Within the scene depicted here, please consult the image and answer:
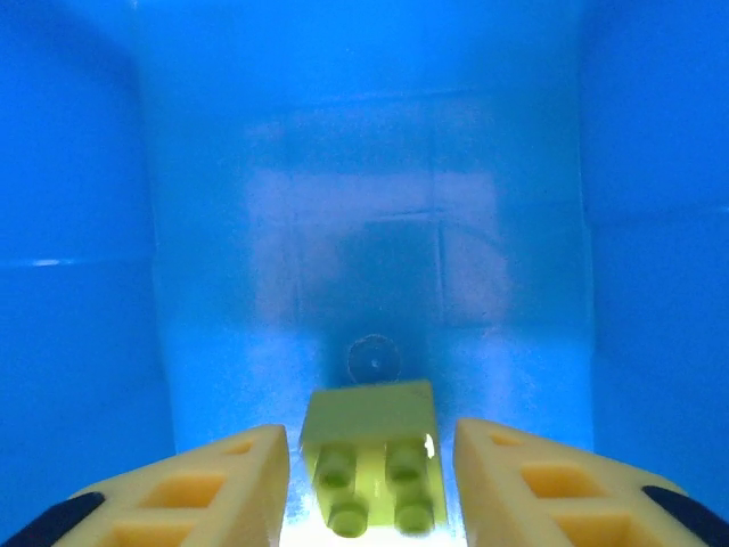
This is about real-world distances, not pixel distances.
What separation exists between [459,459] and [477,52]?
0.104 m

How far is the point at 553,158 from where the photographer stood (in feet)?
0.402

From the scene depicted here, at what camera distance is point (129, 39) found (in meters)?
0.120

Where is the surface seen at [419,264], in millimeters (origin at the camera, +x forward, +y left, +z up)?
(127, -15, 3)

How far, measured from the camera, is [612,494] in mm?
61

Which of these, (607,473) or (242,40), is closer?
(607,473)

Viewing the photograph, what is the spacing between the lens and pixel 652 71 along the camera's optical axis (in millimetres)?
90

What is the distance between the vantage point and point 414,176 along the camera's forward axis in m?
0.125

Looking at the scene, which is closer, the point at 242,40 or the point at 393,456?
the point at 393,456

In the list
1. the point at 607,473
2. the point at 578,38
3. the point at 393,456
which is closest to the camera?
the point at 607,473

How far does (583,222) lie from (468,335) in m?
0.045

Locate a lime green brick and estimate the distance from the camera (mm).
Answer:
(376,455), 96 mm

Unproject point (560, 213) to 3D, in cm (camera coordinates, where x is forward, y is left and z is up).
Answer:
(12.4, -5.4, 1.7)

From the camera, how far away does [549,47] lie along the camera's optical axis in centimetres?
12.0

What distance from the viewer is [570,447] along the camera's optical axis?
0.247ft

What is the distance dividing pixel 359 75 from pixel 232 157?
1.68 inches

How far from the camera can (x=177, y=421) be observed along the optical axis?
0.431ft

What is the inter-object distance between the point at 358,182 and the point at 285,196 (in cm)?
2.1
